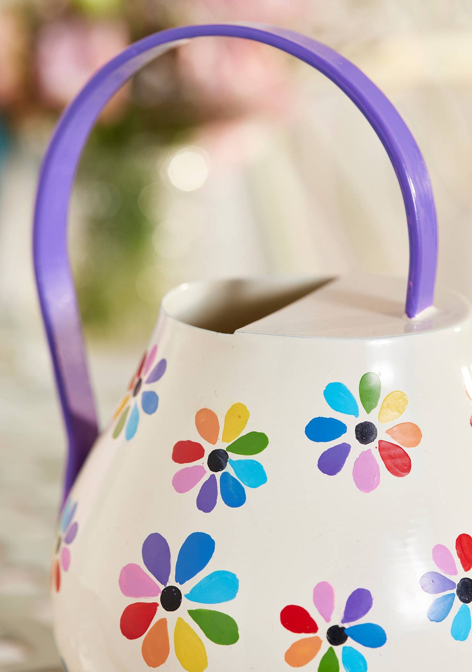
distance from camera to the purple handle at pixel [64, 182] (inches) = 19
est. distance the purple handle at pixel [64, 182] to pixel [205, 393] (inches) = 6
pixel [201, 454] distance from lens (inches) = 15
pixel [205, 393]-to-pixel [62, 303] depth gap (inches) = 4
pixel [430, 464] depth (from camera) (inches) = 15
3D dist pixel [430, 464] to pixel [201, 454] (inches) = 3
